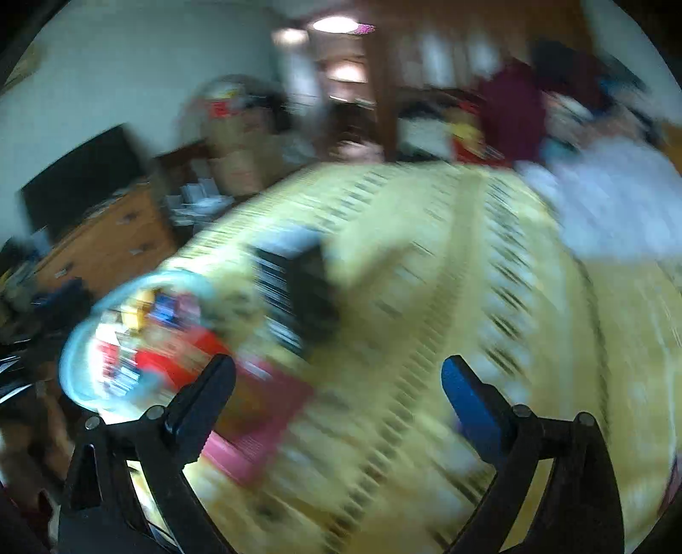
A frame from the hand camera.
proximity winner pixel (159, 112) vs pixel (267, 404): Pixel (267, 404).
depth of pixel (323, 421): 0.312m.
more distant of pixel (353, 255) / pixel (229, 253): Pixel (229, 253).
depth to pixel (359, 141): 3.133m.
